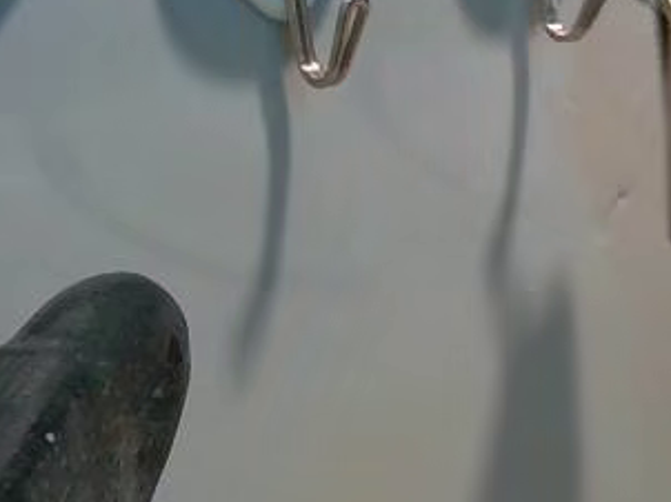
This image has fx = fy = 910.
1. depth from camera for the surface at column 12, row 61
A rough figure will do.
14 centimetres.
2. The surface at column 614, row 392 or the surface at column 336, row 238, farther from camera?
The surface at column 614, row 392.
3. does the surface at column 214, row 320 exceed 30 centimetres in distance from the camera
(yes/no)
No.
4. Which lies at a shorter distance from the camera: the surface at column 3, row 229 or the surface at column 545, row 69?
The surface at column 3, row 229.
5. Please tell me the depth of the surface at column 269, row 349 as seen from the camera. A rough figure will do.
17 centimetres.
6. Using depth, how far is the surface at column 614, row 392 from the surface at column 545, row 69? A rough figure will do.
8 centimetres.
